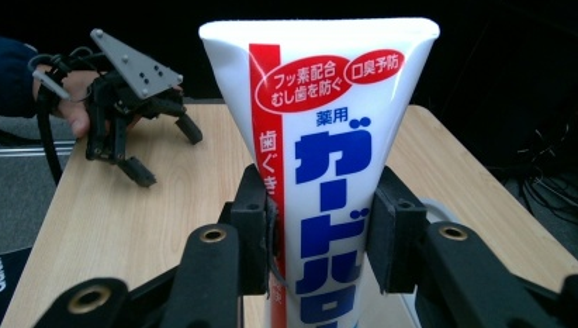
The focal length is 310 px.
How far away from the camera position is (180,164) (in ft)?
1.301

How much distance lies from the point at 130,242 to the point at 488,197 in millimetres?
469

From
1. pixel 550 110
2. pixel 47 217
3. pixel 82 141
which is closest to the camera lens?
pixel 47 217

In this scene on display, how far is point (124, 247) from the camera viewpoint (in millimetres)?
302

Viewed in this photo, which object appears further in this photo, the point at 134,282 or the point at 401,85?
the point at 134,282

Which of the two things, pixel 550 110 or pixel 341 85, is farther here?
pixel 550 110

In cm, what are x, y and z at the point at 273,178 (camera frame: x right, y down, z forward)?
(-0.4, 0.4, 7.8)

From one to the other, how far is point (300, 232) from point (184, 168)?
13.24 inches

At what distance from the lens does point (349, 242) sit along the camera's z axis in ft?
0.292

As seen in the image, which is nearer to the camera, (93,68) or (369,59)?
(369,59)

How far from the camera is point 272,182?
78 mm

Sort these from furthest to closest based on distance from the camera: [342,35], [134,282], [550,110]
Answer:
[550,110], [134,282], [342,35]

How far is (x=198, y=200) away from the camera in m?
0.357

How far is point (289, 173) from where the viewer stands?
0.077m

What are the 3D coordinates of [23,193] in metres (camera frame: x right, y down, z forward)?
(-1.037, 0.115, 1.190)

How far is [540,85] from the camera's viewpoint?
1221 mm

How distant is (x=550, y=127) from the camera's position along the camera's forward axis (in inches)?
54.64

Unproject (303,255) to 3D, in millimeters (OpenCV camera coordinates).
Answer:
(4, 26, 88)

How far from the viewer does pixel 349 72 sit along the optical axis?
67mm

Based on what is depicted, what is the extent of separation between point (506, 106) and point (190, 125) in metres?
1.464

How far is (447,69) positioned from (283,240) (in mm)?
1459

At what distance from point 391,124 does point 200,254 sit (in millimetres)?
53
